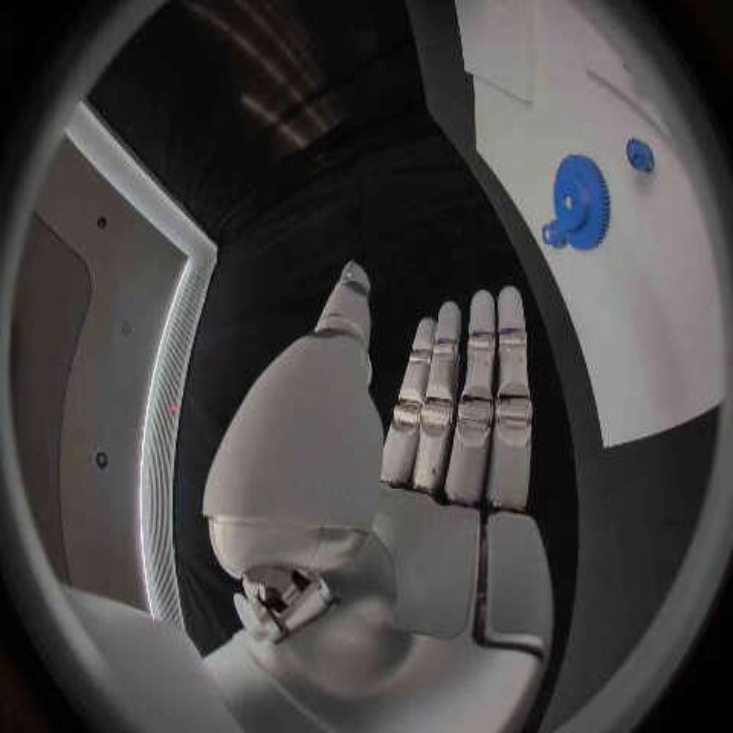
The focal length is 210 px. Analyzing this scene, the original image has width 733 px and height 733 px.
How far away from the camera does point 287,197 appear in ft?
3.940

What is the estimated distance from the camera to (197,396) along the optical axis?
0.981 m

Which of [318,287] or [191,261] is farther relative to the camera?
[191,261]

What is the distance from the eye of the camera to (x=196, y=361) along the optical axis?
1.080 meters

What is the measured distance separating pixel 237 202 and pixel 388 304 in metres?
1.454

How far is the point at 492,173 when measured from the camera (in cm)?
21.2

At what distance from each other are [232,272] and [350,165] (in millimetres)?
953

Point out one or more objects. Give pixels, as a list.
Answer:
- smaller blue gear (639, 153)

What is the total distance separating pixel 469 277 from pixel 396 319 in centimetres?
28.5

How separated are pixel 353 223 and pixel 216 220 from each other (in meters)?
1.290

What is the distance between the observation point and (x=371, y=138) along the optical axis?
40.29 inches

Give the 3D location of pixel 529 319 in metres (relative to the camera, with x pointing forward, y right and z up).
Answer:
(0.515, 0.489, 0.116)

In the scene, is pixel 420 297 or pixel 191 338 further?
pixel 191 338

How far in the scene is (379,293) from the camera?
73.8 cm

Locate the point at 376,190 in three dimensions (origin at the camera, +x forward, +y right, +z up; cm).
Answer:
(91.1, 3.9, 72.2)

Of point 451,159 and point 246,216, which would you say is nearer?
point 451,159

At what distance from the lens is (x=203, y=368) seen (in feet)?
3.348

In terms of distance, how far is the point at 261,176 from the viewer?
112.8 cm
